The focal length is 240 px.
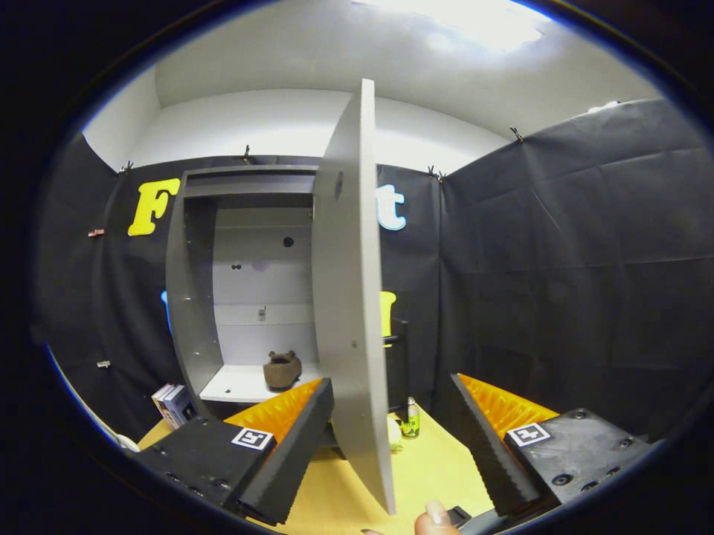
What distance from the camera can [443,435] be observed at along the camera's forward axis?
0.61 metres

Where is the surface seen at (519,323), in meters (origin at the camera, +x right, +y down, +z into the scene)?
(0.537, 0.214, 0.663)

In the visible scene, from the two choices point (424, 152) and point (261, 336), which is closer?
point (261, 336)

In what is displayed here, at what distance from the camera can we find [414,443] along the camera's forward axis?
58.2 centimetres

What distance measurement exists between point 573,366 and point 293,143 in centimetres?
156.0

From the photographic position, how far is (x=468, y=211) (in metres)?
0.94

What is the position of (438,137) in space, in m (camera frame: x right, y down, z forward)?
(0.477, -0.954, 1.276)

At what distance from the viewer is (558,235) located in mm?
538

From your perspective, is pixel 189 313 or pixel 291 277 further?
pixel 291 277

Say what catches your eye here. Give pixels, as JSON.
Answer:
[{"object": "small bottle", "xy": [410, 418]}, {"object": "shoe cabinet door", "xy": [350, 298]}, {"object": "tabletop", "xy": [424, 469]}]

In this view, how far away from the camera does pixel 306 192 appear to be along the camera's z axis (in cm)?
55.0

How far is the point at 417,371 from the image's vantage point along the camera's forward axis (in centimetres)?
102.5

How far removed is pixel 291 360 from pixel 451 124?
181.4 centimetres

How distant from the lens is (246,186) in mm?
508

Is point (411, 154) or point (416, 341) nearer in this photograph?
point (416, 341)

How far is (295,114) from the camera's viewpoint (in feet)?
3.57

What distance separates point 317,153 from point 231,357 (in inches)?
42.53

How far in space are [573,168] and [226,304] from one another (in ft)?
3.97
